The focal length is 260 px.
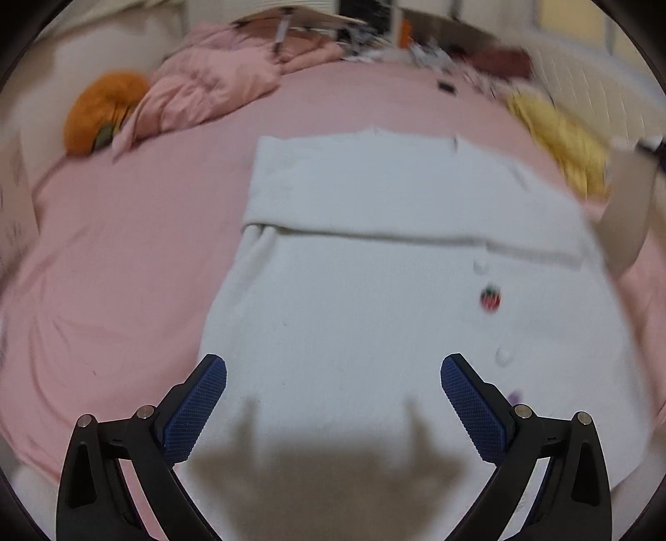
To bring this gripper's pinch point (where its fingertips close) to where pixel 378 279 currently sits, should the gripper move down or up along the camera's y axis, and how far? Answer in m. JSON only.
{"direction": "up", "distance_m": 0.037}

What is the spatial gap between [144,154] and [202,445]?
1.584 feet

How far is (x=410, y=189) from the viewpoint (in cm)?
26.0

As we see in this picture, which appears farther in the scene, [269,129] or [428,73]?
[428,73]

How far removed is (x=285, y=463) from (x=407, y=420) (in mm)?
80

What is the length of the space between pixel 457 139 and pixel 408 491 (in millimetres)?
475

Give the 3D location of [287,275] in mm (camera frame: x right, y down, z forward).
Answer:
(-35, -6, 196)

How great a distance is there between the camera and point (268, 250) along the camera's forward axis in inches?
8.04

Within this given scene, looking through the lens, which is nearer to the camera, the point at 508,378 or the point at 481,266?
the point at 508,378

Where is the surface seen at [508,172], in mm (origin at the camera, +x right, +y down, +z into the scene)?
(278, -174, 308)

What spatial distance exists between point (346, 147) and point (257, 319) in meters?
0.25

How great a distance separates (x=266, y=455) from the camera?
0.416ft

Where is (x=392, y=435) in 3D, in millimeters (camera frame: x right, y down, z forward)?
(37, 94, 135)

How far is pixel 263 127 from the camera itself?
0.36m

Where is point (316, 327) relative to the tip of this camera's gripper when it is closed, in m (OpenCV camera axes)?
(-0.011, -0.004, 0.044)

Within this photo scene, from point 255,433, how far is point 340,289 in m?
0.12

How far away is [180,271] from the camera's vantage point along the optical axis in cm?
20.3

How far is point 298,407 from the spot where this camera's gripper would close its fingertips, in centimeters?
4.9

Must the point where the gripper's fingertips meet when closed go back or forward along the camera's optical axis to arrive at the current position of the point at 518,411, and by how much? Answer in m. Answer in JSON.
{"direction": "back", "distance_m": 0.072}

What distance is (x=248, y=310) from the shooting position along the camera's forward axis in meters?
0.17

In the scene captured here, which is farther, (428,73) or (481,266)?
(428,73)

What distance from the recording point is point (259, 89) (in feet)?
1.55

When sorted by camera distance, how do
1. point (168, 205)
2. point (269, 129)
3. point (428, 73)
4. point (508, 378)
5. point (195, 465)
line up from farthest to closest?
point (428, 73)
point (269, 129)
point (168, 205)
point (508, 378)
point (195, 465)

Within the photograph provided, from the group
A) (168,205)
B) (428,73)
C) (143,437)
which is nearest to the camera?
(143,437)

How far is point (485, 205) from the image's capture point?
255mm

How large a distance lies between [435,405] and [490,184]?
11.57 inches

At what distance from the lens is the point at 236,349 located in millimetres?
160
